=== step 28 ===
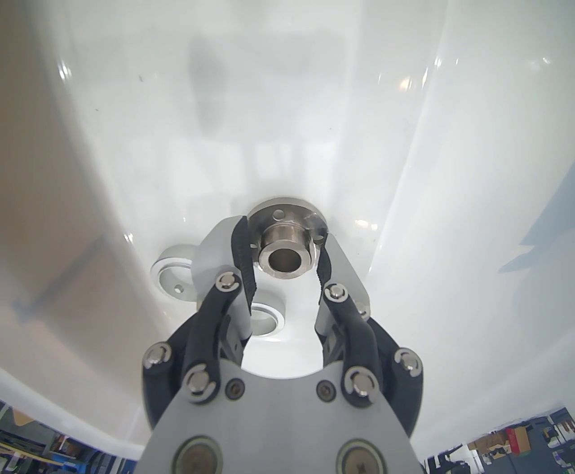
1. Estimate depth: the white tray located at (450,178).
115 millimetres
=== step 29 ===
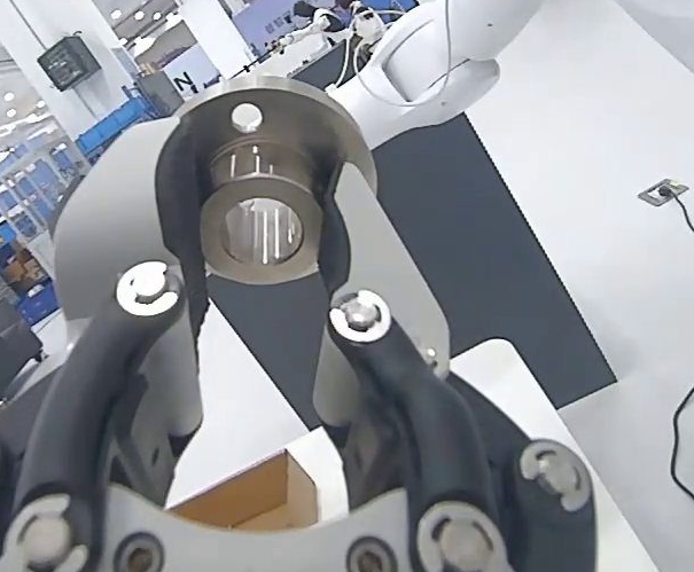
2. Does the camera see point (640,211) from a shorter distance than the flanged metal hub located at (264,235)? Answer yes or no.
No
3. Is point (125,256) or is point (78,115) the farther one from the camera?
Point (78,115)
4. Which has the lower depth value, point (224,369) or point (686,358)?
Point (686,358)
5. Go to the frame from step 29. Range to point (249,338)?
1393 millimetres
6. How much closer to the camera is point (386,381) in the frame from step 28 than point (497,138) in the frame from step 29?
3264 millimetres
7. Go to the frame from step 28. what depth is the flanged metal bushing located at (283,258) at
123 millimetres
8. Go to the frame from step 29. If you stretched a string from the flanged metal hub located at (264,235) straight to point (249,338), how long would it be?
1296 millimetres
